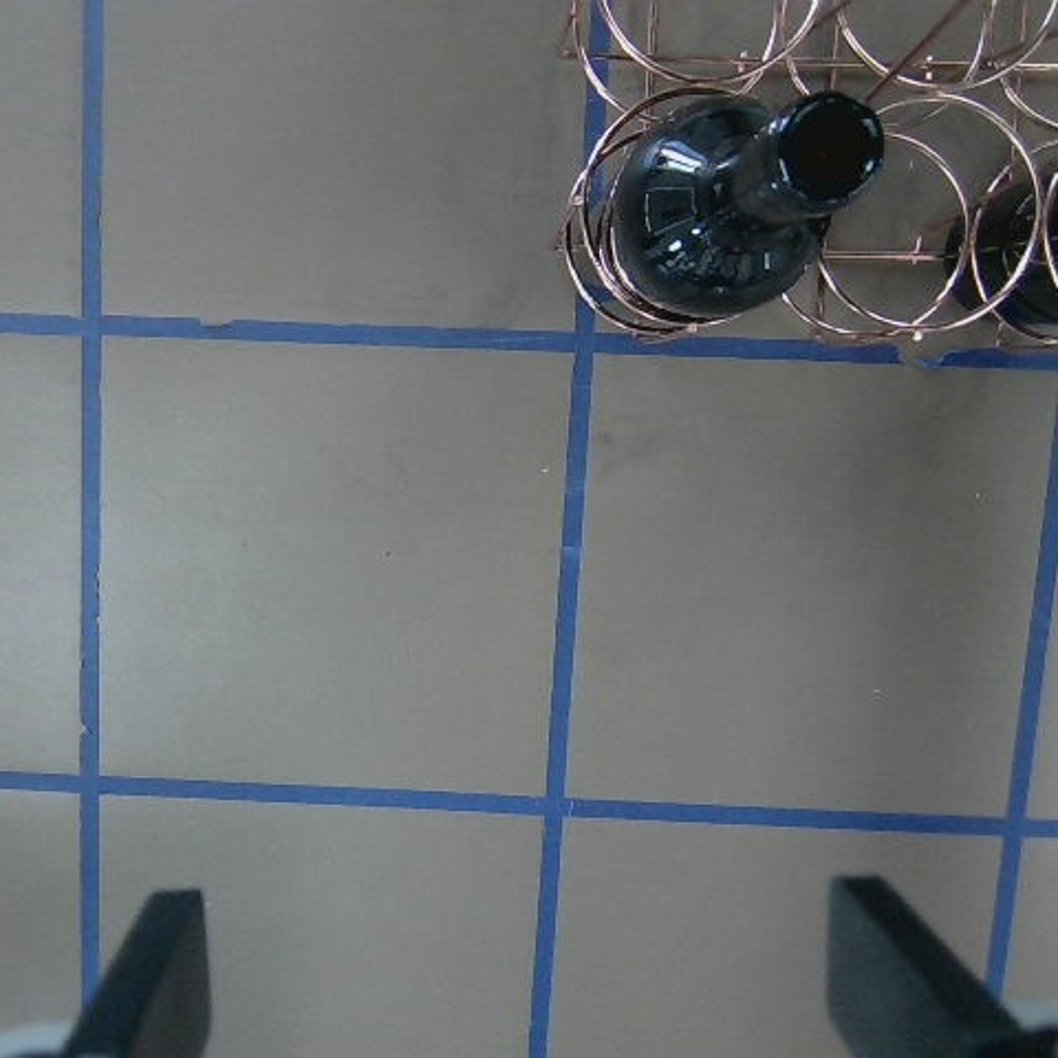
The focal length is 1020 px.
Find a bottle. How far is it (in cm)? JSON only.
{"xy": [726, 197], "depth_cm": 29.5}
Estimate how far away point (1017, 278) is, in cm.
39.5
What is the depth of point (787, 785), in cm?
52.9
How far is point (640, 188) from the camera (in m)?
0.333
